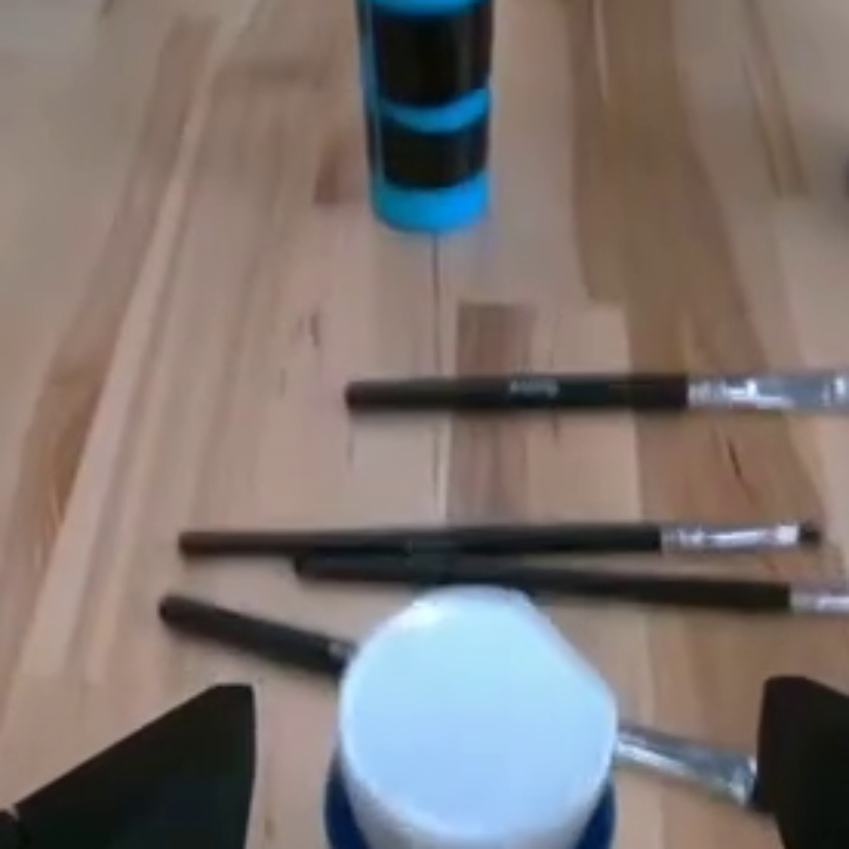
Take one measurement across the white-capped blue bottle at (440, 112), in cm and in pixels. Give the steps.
Real span ≈ 3.2 cm
Opposite edges: (367, 112), (490, 112)
Apparent span = 490 - 367 = 123 px
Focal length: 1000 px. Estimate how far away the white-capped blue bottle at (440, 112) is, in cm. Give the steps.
Distance = focal length · real span / apparent span = 1000 · 3.2 / 123 = 26.0 cm
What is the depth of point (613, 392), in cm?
24.3
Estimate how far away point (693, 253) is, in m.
0.276
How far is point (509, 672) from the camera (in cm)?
9.7
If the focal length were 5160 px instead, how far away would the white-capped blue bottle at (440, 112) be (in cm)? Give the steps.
Distance = focal length · real span / apparent span = 5160 · 3.2 / 123 = 134.2 cm
